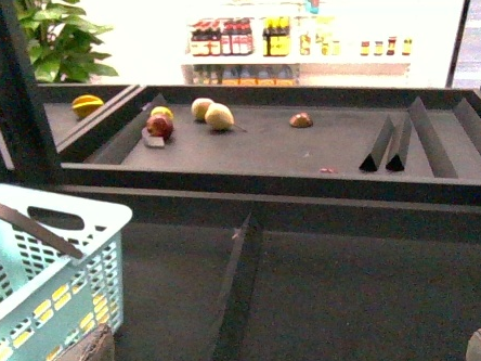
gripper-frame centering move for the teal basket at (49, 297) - left by 8.9 inches, down by 8.0 inches
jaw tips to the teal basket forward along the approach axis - 11.3 inches
